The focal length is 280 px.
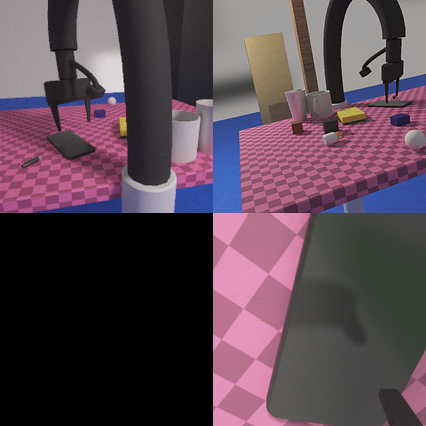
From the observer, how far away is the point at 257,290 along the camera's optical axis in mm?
127

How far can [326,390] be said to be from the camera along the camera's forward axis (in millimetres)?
148

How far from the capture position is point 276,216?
11.5 cm

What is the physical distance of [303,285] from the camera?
121mm

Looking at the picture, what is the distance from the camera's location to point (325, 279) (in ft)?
0.398

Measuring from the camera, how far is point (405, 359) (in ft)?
0.478

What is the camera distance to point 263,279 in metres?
0.125

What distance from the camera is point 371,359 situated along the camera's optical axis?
14.3 cm

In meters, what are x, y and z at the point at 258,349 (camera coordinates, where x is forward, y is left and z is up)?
(0.140, 0.032, -0.016)

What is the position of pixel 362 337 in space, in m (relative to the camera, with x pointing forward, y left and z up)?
(0.136, -0.020, -0.009)

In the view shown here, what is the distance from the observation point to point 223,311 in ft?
0.423
